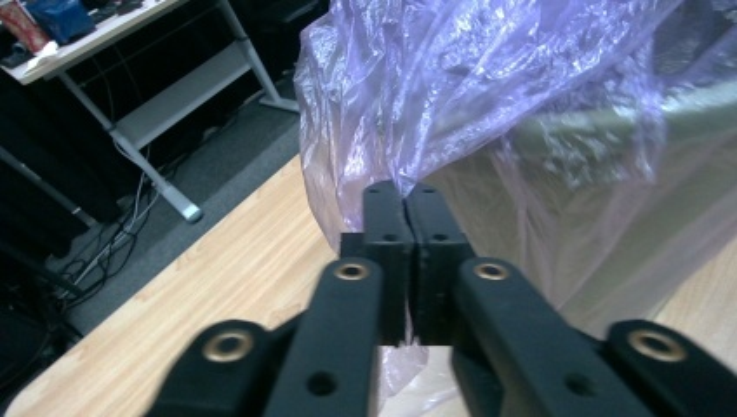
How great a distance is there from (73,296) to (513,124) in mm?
1811

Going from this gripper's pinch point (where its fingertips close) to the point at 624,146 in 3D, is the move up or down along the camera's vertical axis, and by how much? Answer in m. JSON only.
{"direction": "up", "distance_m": 0.027}

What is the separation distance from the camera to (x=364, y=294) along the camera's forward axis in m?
0.069

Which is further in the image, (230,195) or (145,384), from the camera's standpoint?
(230,195)

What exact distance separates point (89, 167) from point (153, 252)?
56.2 centimetres

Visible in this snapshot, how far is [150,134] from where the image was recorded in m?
1.680

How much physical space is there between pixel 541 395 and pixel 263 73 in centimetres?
211.8

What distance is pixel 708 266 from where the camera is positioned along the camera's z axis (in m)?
0.250

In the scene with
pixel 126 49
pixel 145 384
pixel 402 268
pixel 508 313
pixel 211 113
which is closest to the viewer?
pixel 508 313

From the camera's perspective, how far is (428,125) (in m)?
0.128

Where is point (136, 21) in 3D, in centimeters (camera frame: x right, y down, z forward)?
(-76.3, -61.6, 123.0)

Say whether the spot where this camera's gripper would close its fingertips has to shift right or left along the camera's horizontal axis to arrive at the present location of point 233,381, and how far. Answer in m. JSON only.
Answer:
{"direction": "left", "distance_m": 0.028}

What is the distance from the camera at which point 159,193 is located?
1800 millimetres

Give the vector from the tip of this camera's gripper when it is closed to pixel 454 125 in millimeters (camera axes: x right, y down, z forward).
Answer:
(19, -35, 13)

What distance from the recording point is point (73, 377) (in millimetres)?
355

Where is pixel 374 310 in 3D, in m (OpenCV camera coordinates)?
(0.001, 0.017, 0.065)

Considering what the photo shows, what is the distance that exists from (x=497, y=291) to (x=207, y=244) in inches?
16.46

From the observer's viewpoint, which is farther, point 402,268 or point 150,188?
point 150,188

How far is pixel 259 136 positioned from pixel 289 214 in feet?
5.280

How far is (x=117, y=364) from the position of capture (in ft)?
1.152

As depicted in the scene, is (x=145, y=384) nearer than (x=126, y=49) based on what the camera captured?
Yes

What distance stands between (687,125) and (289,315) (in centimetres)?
29.5

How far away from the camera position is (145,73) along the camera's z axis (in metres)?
1.731

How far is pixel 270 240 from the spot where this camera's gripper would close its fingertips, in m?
0.311

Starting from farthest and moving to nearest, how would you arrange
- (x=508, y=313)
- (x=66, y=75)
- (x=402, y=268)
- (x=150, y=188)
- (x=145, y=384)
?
(x=150, y=188) > (x=66, y=75) > (x=145, y=384) > (x=402, y=268) > (x=508, y=313)

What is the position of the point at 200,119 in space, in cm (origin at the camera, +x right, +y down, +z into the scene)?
(-89.6, -48.0, 200.8)

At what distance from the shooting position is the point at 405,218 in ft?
0.325
